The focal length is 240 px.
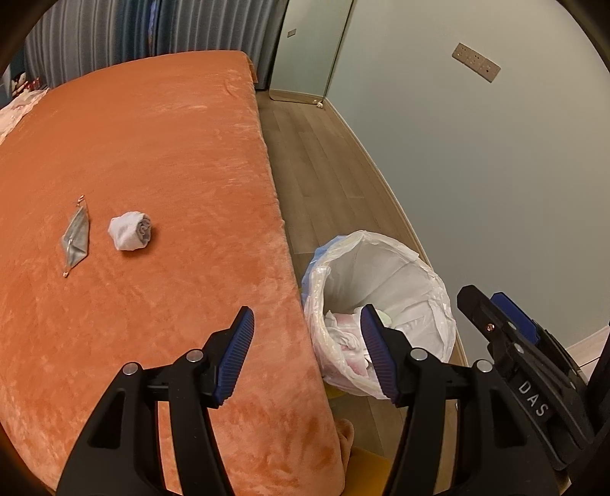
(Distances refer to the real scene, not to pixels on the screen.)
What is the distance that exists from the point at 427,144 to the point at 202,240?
41.82 inches

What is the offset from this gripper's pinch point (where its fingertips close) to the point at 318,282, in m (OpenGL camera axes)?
(0.017, -0.009, -0.167)

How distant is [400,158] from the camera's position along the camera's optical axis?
1.122 m

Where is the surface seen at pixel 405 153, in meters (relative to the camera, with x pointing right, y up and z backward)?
(0.520, 0.490, -1.082)

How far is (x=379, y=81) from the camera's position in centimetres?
111.7

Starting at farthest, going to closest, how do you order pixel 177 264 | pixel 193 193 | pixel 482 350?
pixel 482 350 > pixel 193 193 > pixel 177 264

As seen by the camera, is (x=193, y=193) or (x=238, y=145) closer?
(x=193, y=193)

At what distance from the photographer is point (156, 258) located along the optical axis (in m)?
0.289

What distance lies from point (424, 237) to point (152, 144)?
3.711 feet

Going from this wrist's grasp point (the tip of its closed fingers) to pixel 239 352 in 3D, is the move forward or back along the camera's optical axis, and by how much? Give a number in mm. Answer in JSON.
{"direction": "back", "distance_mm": 37}

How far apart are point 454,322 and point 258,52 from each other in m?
1.953

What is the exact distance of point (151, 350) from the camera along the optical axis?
0.226 metres

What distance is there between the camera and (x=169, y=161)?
0.389m

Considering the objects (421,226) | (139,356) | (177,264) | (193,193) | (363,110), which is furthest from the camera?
(363,110)

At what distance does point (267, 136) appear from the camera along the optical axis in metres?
1.310

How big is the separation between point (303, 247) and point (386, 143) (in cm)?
79.5

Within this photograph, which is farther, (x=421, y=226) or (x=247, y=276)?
(x=421, y=226)

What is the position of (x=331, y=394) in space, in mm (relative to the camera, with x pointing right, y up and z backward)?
(59, -331, -456)

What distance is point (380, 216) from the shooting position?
1.195 meters

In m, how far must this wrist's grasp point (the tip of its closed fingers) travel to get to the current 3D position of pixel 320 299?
0.159

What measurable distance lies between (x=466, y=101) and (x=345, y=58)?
1161mm

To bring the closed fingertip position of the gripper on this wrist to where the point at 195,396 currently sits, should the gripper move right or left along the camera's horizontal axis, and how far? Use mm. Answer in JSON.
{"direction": "left", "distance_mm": 34}

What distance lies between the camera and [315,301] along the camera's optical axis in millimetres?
284

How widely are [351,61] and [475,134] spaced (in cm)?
116.5

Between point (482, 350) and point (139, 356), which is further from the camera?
point (482, 350)

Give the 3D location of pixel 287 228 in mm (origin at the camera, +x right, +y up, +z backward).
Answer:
(-78, 80, -987)

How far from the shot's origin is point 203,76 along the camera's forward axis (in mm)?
643
